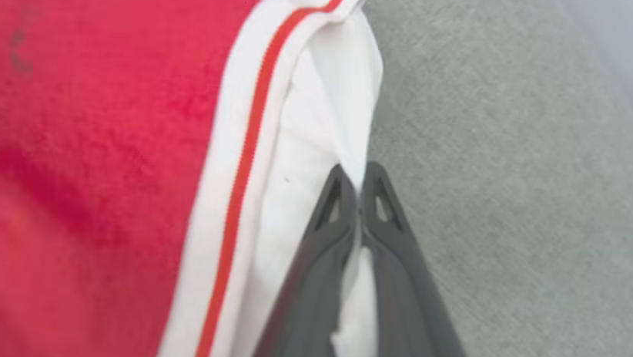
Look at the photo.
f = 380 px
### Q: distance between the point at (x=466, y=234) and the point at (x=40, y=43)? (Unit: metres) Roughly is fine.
0.17

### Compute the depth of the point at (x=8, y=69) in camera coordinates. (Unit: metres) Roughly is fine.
0.12

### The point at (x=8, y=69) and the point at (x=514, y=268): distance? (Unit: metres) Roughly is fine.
0.21

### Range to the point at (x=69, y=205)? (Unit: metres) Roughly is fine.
0.12

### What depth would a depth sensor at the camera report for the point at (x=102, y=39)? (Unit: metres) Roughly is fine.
0.12

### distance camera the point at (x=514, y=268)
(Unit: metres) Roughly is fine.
0.17

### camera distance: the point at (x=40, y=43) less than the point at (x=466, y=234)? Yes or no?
Yes

